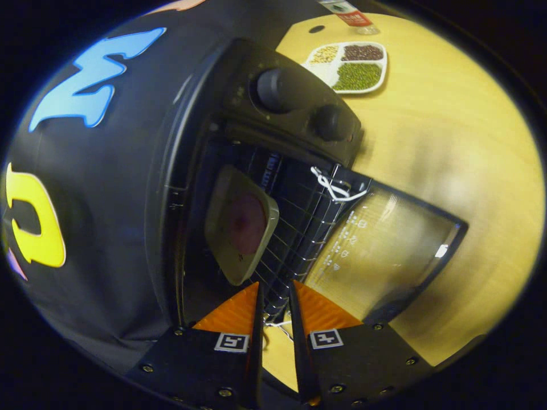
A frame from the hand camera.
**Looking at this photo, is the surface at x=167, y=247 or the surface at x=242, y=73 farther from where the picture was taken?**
surface at x=167, y=247

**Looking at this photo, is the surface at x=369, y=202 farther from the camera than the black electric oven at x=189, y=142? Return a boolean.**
true

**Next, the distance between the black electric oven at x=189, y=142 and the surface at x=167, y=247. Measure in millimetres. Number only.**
75

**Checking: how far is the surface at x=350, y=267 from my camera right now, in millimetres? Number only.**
204

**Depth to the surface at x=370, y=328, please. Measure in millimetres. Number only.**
59

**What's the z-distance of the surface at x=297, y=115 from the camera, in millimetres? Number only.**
117

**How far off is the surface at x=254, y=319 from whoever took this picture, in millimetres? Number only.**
83

